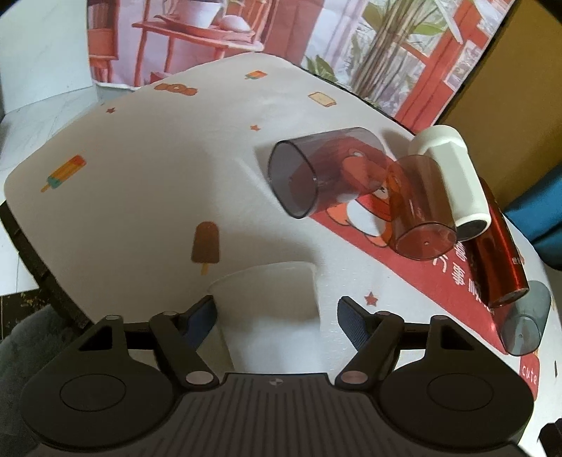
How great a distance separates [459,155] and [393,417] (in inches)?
12.91

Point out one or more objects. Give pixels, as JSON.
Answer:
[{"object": "white translucent cup", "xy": [270, 299]}]

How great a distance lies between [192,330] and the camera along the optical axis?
10.7cm

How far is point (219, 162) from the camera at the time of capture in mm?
242

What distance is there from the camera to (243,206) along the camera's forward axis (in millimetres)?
223

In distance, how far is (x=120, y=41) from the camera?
1.932 ft

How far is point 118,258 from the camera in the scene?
0.550ft

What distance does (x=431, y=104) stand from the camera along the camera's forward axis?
0.530 m

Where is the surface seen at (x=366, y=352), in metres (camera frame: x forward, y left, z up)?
(0.073, -0.028, -0.035)

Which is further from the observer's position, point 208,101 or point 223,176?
point 208,101

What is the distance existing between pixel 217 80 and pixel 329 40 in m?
0.374

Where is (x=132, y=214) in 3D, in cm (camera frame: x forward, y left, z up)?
(18.8, 11.6, 1.9)

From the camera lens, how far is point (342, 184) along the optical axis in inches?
8.14

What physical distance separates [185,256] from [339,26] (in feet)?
2.066

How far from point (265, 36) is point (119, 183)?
0.601 m

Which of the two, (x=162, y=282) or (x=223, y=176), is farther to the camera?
(x=223, y=176)

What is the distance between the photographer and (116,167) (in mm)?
206

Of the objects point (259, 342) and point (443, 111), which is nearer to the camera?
point (259, 342)
